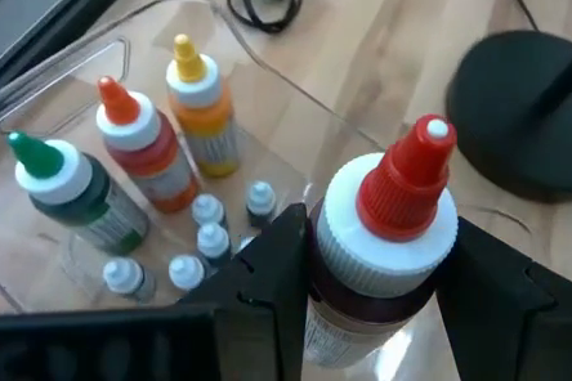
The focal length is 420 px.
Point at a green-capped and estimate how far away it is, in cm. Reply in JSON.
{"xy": [74, 187], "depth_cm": 19.2}
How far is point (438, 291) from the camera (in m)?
0.10
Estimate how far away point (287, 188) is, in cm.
30.1
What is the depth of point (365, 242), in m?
0.08
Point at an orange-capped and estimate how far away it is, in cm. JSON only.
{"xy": [142, 149], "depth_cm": 20.9}
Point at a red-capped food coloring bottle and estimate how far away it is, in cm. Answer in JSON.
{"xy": [388, 220], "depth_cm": 7.8}
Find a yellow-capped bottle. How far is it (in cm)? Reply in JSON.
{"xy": [202, 111], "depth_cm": 22.5}
